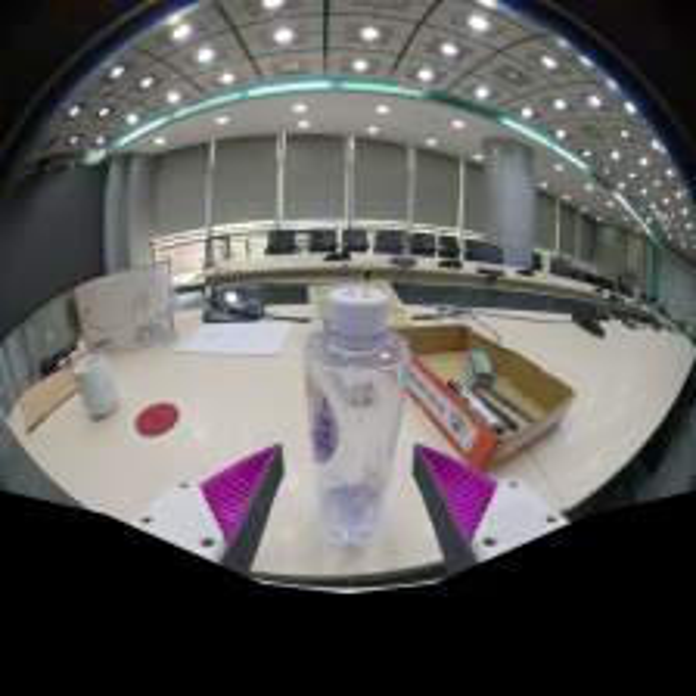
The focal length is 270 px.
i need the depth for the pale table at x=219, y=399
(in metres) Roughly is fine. About 0.43 metres.
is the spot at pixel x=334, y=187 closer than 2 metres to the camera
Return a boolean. False
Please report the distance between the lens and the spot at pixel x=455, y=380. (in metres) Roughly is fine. About 0.47 metres.
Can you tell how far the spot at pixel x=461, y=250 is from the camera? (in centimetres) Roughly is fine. About 590 centimetres.
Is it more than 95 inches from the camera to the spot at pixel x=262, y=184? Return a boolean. True
